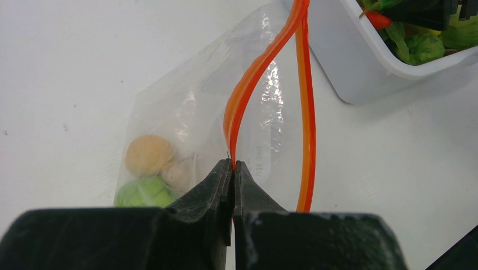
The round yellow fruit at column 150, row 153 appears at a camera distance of 34.4 cm.
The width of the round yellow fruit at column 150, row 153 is 6.4 cm.
